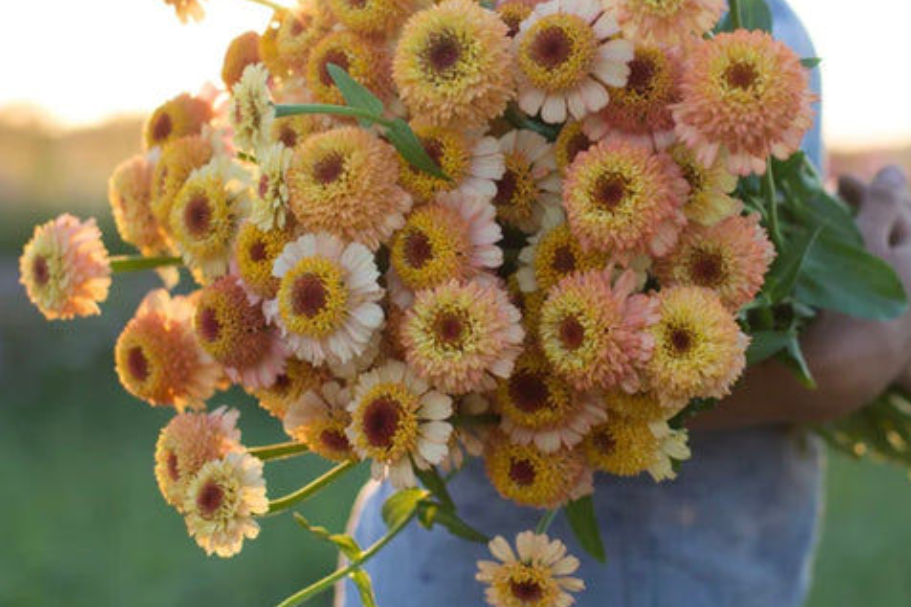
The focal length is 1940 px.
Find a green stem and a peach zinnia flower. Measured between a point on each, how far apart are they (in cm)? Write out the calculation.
Green stem: pixel (326, 581), depth ≈ 105.6 cm
Peach zinnia flower: pixel (743, 100), depth ≈ 100.2 cm
Offset in the image plane ≈ 33.9 cm
Depth offset = 105.6 - 100.2 = 5.4 cm
Distance = √(offset in the image plane² + depth offset²) = √(33.9² + 5.4²) = 34.3 cm
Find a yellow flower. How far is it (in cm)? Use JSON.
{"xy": [454, 64], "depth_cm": 103.3}
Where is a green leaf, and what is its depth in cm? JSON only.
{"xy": [848, 280], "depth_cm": 120.1}
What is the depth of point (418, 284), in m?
1.038
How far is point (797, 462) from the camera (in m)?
1.403
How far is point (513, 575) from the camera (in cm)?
108.6
